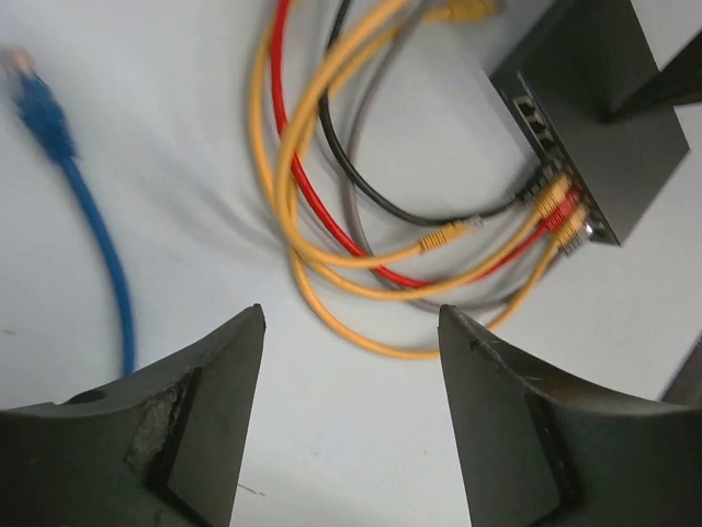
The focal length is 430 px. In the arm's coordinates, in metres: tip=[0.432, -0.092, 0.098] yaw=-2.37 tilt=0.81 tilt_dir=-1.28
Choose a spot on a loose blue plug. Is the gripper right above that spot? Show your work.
Loose blue plug: at (33, 93)
Where the gripper would land: (277, 272)
Gap right in the picture ≈ -0.097 m
Gap up in the picture ≈ 0.083 m
Picture right, in the arm's axes = (cos(yaw), sin(yaw)) = (cos(-2.37), sin(-2.37)) = (-0.717, -0.697)
Picture up, in the arm's axes = (-sin(yaw), cos(yaw)) = (0.697, -0.717)
Move = gap right * picture right + gap up * picture up = -0.097 * (-0.717, -0.697) + 0.083 * (0.697, -0.717) = (0.127, 0.008) m
New position = tip + move = (0.432, -0.092) + (0.127, 0.008) = (0.559, -0.084) m
Distance to move = sqrt(0.127^2 + 0.008^2) = 0.127 m
Lined up (within 0.02 m)? 0.127 >= 0.02, so no
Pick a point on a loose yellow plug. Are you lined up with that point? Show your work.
Loose yellow plug: at (448, 234)
Where the gripper would land: (277, 272)
Gap right in the picture ≈ 0.101 m
Gap up in the picture ≈ 0.016 m
Picture right, in the arm's axes = (cos(yaw), sin(yaw)) = (cos(-2.37), sin(-2.37)) = (-0.717, -0.697)
Picture up, in the arm's axes = (-sin(yaw), cos(yaw)) = (0.697, -0.717)
Move = gap right * picture right + gap up * picture up = 0.101 * (-0.717, -0.697) + 0.016 * (0.697, -0.717) = (-0.061, -0.082) m
New position = tip + move = (0.432, -0.092) + (-0.061, -0.082) = (0.371, -0.174) m
Distance to move = sqrt((-0.061)^2 + (-0.082)^2) = 0.102 m
Lined up (within 0.02 m)? 0.102 >= 0.02, so no
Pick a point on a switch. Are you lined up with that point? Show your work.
Switch: at (611, 124)
Where the gripper would land: (277, 272)
Gap right in the picture ≈ 0.225 m
Gap up in the picture ≈ 0.084 m
Picture right, in the arm's axes = (cos(yaw), sin(yaw)) = (cos(-2.37), sin(-2.37)) = (-0.717, -0.697)
Picture up, in the arm's axes = (-sin(yaw), cos(yaw)) = (0.697, -0.717)
Move = gap right * picture right + gap up * picture up = 0.225 * (-0.717, -0.697) + 0.084 * (0.697, -0.717) = (-0.103, -0.217) m
New position = tip + move = (0.432, -0.092) + (-0.103, -0.217) = (0.329, -0.309) m
Distance to move = sqrt((-0.103)^2 + (-0.217)^2) = 0.240 m
Lined up (within 0.02 m)? 0.240 >= 0.02, so no
